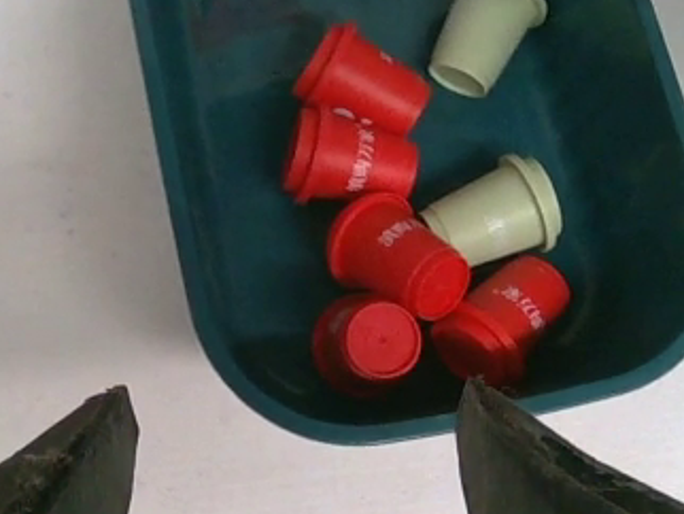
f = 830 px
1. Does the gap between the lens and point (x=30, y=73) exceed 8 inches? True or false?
true
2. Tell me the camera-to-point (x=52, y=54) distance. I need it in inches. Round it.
13
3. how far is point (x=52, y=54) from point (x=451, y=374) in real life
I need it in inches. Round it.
8
